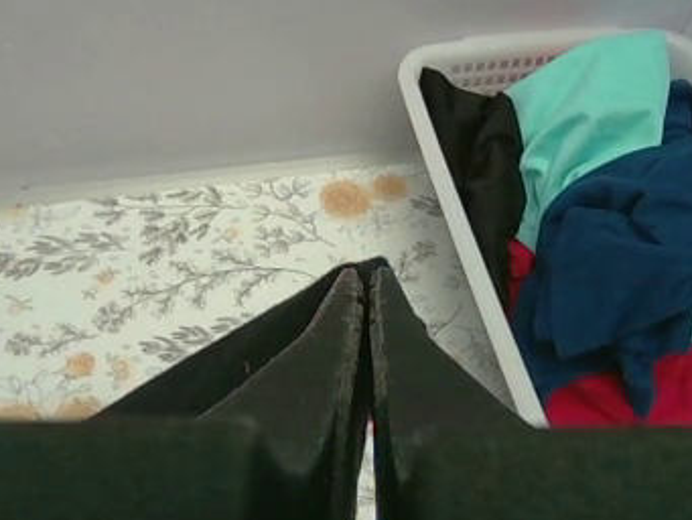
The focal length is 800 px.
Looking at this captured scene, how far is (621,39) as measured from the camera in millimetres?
563

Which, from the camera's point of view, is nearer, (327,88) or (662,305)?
(662,305)

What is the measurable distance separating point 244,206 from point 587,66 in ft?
0.93

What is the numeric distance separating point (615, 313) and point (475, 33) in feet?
0.85

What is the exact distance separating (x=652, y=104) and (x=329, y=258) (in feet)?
0.85

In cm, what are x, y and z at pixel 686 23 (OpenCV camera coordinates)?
(29.0, -20.1, 65.0)

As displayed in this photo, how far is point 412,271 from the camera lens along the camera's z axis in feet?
2.02

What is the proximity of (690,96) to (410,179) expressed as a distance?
0.23 m

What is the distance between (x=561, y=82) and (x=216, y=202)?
28.0 centimetres

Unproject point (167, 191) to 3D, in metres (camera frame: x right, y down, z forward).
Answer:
(-0.141, -0.055, 0.634)

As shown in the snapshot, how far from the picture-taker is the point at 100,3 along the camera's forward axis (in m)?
0.51

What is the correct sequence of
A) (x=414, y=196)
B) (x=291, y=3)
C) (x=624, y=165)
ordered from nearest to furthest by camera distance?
1. (x=624, y=165)
2. (x=291, y=3)
3. (x=414, y=196)

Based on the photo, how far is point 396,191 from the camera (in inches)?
25.85

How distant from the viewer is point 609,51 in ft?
1.83

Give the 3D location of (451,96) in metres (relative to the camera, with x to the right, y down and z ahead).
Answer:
(0.079, -0.122, 0.583)

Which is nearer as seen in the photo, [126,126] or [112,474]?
[112,474]

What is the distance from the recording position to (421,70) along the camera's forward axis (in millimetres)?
590

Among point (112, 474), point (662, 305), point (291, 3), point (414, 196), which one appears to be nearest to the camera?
point (112, 474)

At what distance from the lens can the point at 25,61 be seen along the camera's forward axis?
1.772ft

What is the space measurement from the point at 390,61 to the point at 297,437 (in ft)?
1.85

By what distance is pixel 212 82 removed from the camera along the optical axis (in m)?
0.59

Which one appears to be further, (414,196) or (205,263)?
(414,196)

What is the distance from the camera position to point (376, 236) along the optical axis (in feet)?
2.06
